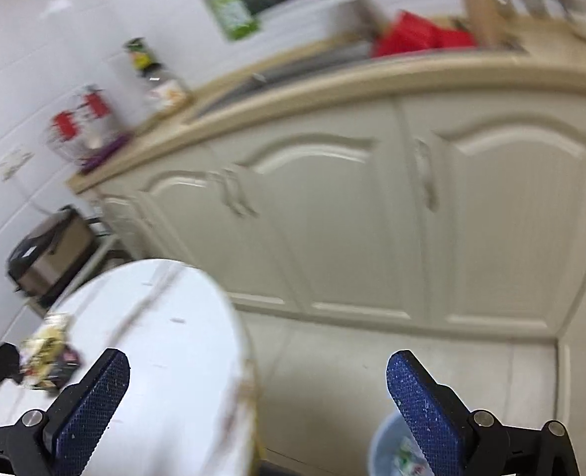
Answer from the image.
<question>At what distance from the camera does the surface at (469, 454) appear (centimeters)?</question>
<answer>5.4 cm</answer>
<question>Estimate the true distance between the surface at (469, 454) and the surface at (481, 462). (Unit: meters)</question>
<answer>0.008 m</answer>
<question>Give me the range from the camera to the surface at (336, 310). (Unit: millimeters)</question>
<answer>953 mm</answer>
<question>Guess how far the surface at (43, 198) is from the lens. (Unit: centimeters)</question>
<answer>97.6 cm</answer>
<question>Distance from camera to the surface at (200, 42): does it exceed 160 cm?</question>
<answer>No</answer>
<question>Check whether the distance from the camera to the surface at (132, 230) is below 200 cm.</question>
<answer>Yes</answer>
